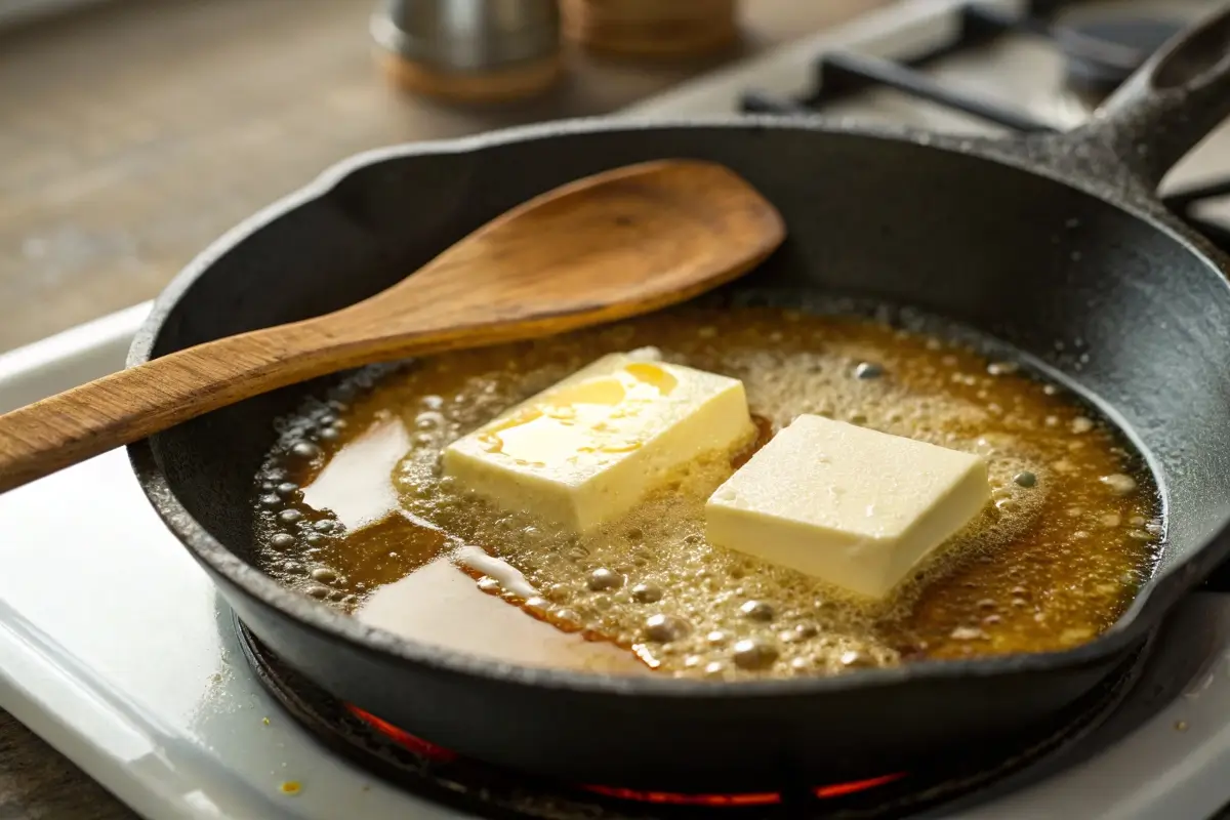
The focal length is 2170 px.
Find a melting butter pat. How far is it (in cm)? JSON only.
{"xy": [602, 439], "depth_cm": 47.0}
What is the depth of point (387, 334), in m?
0.48
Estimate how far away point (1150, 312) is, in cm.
50.7
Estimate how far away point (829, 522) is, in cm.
43.4
